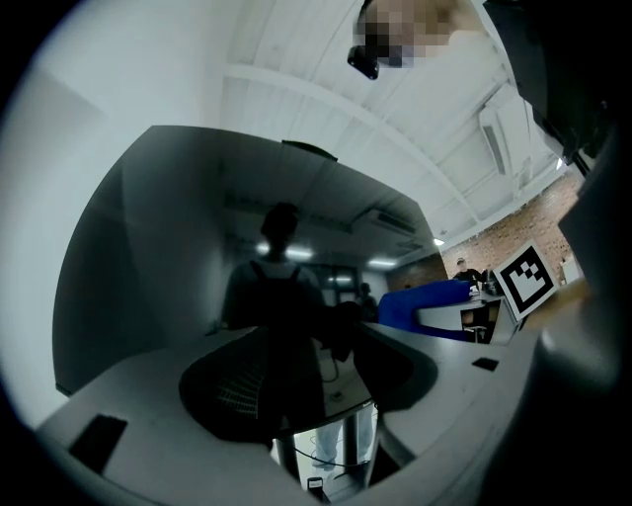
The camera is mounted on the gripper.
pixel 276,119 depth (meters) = 1.180
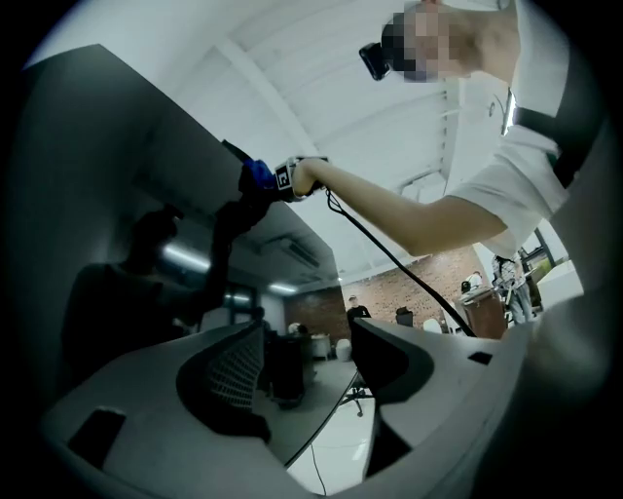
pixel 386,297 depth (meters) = 4.550
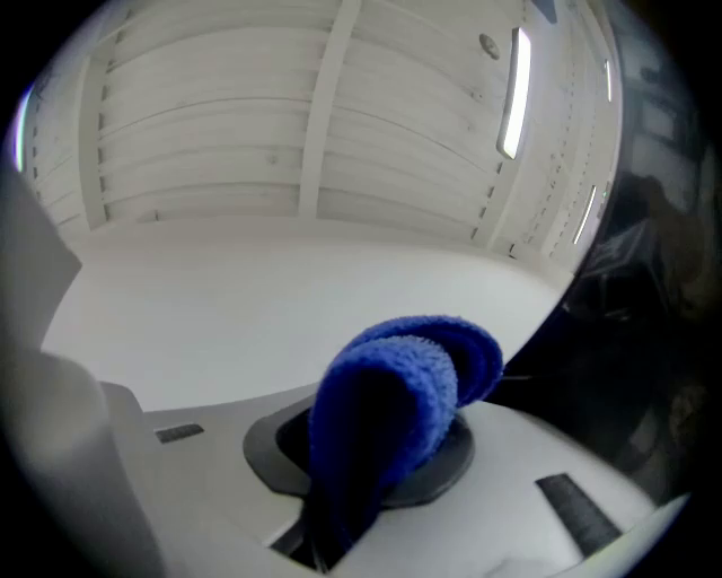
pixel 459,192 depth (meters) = 1.364
